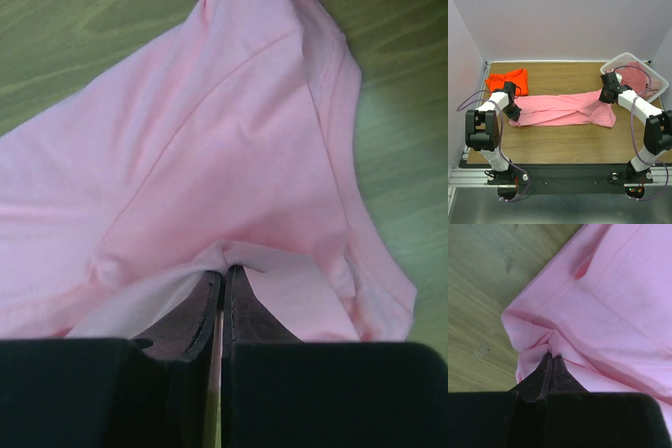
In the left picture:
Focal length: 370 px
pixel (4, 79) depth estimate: 248mm
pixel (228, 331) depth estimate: 82mm
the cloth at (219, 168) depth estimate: 231mm
